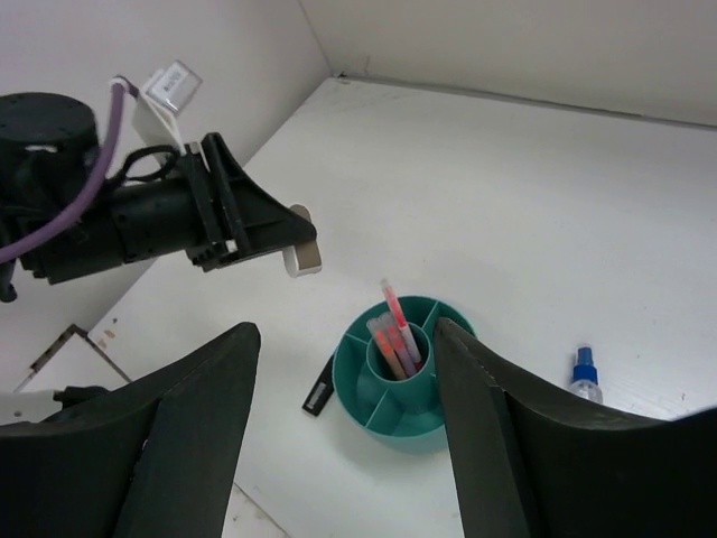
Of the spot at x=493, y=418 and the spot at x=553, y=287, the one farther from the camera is the spot at x=553, y=287.
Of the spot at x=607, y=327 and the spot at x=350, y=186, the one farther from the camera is the spot at x=350, y=186.
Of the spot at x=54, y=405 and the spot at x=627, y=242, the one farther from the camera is the spot at x=627, y=242.
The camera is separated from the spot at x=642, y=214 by 54.4 cm.
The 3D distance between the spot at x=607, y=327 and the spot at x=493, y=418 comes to 47.0 cm.
